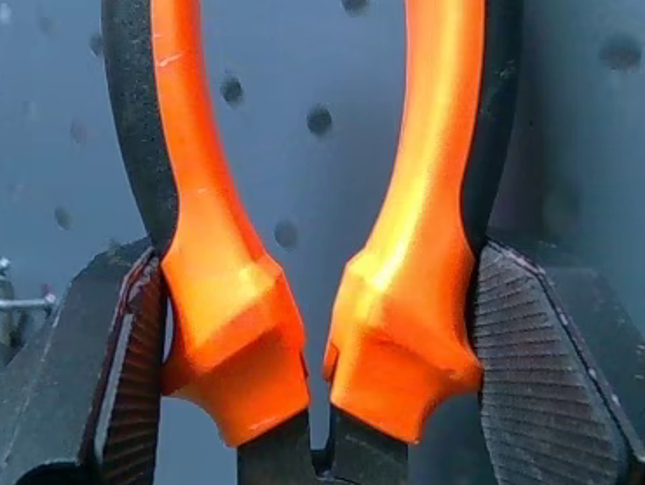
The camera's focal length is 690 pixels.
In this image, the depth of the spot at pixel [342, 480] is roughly 87 millimetres.
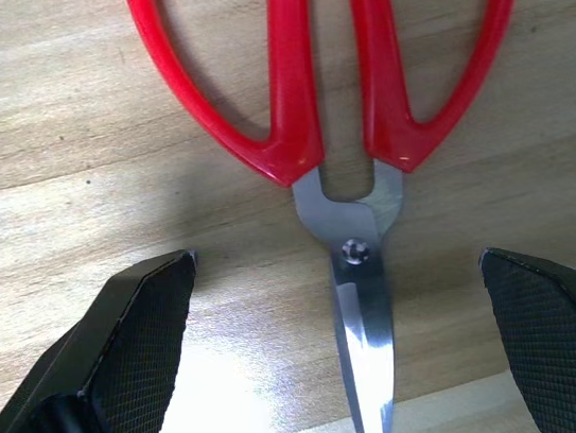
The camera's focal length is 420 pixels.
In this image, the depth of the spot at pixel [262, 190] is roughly 106 millimetres.
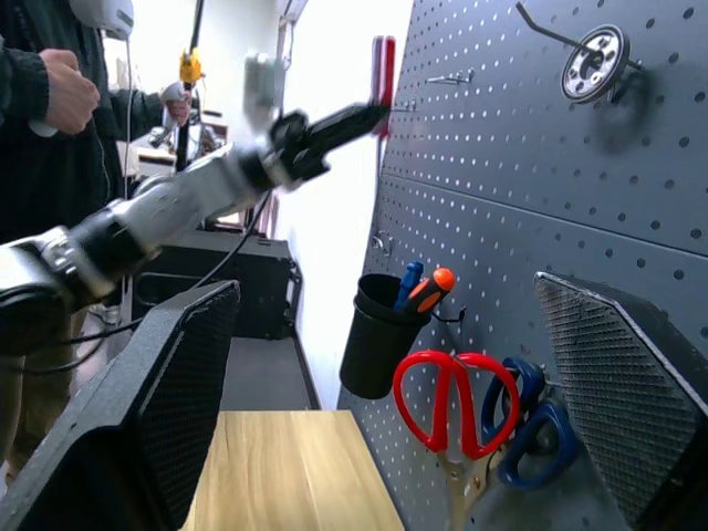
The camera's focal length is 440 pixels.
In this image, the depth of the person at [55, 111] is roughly 701 millimetres.
